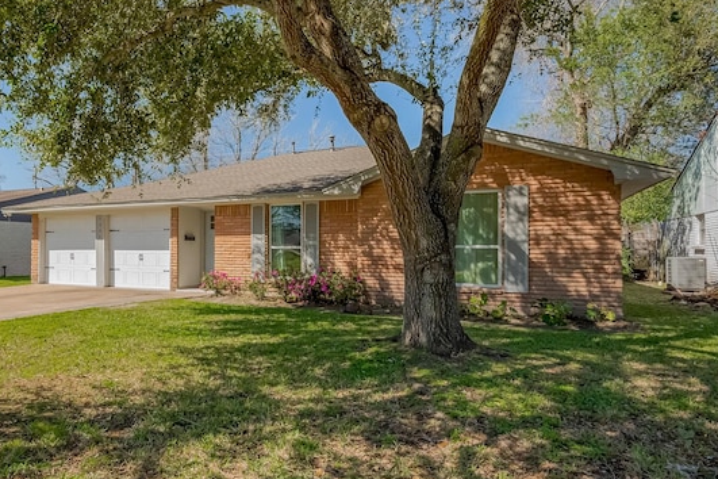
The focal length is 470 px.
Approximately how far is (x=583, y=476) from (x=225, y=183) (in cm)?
1256

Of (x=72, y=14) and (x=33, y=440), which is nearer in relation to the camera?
(x=33, y=440)

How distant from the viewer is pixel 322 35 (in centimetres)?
487

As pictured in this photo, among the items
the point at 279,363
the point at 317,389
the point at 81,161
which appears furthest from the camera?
the point at 81,161

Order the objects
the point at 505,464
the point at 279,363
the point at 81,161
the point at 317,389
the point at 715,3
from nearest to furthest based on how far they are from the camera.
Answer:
1. the point at 505,464
2. the point at 317,389
3. the point at 279,363
4. the point at 81,161
5. the point at 715,3

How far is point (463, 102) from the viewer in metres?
5.53

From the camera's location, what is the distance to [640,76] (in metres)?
17.5

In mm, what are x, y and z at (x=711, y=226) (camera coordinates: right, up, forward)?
(10709, 410, 15006)

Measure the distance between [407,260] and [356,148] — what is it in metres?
10.6

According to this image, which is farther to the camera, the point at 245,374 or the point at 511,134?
the point at 511,134

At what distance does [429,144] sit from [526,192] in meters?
4.09

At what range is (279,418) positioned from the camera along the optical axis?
399 centimetres

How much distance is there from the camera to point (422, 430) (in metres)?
3.80

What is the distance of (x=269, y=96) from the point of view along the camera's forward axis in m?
9.73

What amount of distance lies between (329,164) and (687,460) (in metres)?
11.6

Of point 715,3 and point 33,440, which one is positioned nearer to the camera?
point 33,440

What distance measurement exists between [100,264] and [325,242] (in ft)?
26.6

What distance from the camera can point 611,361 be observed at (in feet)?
19.4

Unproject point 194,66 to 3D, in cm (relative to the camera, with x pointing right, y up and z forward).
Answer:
(-276, 288, 771)

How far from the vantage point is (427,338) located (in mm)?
5915

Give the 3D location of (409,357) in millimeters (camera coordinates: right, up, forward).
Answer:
(582, -1393, 5692)

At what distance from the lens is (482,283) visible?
384 inches

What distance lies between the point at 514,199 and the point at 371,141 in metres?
5.03
